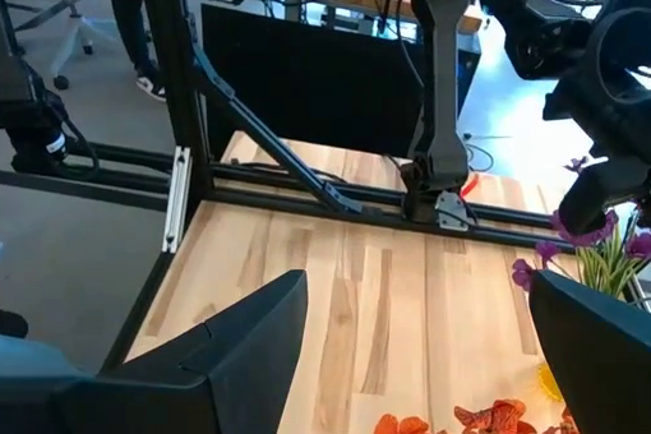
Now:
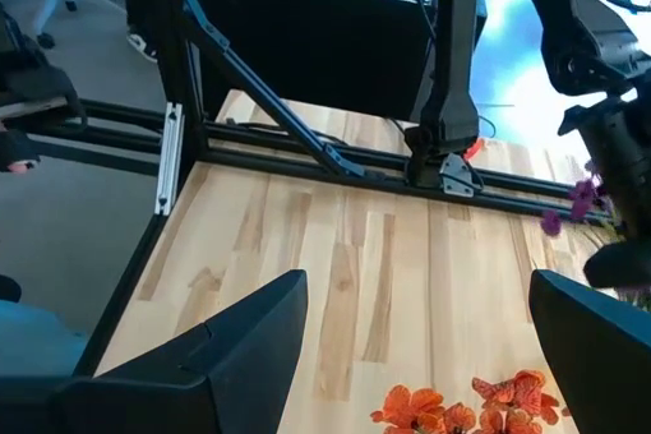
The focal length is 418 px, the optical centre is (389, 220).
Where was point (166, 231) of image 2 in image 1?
[172, 269]
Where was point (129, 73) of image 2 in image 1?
[139, 114]
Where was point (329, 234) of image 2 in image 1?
[329, 269]
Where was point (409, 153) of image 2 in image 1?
[405, 189]
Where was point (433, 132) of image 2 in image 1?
[422, 167]
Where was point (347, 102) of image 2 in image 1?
[345, 141]
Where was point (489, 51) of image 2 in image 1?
[485, 86]
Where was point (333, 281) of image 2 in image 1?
[333, 315]
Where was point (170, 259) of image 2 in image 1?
[176, 296]
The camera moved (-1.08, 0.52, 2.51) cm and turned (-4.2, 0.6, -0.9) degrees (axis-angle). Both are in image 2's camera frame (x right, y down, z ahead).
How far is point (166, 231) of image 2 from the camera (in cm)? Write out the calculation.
Match in image 1: (172, 269)
Lens distortion: small
With the camera's turn undone = (172, 269) rotated by (4.2, -0.6, 0.9) degrees = (167, 235)
Disparity in y = 235 - 231 = 4 px, too small to triangulate
Estimated depth ≈ 55.7 cm
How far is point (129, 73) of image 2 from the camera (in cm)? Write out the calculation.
Match in image 1: (139, 114)
Lens distortion: small
With the camera's turn undone = (139, 114) rotated by (4.2, -0.6, 0.9) degrees = (129, 76)
Disparity in y = 76 - 73 = 3 px, too small to triangulate
Estimated depth ≈ 193.2 cm
